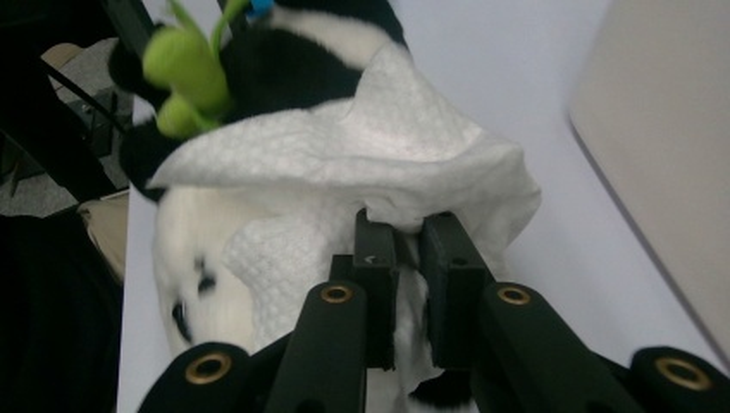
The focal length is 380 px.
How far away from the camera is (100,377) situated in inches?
12.06

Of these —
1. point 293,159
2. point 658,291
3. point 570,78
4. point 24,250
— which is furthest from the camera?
point 24,250

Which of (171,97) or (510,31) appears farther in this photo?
(510,31)

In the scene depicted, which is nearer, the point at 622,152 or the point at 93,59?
the point at 622,152

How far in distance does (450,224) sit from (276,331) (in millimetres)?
51

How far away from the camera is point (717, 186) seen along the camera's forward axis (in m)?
0.155

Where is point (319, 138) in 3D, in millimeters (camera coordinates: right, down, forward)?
(-12, -18, 99)

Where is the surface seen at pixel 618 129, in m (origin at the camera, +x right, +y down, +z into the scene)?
(0.140, -0.042, 0.205)

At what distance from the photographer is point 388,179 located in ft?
0.293

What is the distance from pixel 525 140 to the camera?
0.256 m

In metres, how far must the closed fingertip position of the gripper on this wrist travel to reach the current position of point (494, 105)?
0.200

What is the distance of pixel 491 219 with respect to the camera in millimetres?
108

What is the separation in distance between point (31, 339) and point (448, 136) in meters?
0.360

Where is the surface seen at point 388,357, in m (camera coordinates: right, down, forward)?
(0.005, 0.031, 0.076)

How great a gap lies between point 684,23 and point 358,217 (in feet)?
0.533

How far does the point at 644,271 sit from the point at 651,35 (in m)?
0.120

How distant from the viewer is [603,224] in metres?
0.219

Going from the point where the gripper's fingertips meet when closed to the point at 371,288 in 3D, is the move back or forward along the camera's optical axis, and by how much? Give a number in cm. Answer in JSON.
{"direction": "back", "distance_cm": 3.8}

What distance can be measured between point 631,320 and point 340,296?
0.190 m

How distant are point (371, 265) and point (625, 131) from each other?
196 mm

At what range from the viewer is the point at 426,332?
0.289ft

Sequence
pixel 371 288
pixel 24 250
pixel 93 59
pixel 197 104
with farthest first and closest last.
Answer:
pixel 93 59
pixel 24 250
pixel 197 104
pixel 371 288

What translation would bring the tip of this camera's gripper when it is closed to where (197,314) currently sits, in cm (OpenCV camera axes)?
(-6.2, 2.8, 0.7)

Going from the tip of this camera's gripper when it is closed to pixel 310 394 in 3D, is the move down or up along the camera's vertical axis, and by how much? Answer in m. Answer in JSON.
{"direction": "down", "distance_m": 0.017}

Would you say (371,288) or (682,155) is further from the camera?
(682,155)

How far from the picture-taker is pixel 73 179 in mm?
514

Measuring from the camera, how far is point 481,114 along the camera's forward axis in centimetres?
27.1
